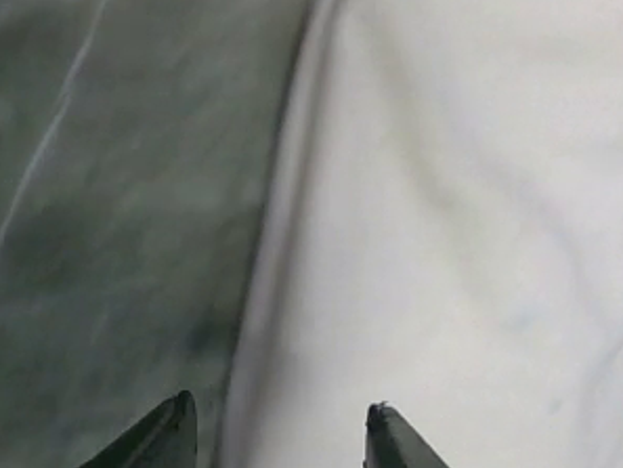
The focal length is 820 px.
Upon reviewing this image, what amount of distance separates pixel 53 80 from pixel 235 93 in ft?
0.125

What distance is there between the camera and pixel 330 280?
0.193m

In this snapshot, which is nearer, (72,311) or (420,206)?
(72,311)

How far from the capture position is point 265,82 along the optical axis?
175 mm

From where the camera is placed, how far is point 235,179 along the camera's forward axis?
7.01 inches

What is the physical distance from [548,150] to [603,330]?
0.225 feet

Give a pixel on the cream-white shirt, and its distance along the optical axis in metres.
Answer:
(567, 171), 0.227 metres

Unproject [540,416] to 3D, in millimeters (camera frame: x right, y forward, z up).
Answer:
(70, 246, -56)

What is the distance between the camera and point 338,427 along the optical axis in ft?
0.662

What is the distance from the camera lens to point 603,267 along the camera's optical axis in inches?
9.69

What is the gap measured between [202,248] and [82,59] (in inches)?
1.86

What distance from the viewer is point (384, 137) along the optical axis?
0.622ft

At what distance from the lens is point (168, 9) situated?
0.518 ft

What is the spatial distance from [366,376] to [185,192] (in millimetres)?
67

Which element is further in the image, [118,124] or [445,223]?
[445,223]

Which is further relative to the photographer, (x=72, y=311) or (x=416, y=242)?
(x=416, y=242)

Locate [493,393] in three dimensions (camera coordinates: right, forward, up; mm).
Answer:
(52, 230, -45)

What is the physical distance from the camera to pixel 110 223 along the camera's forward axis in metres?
0.163
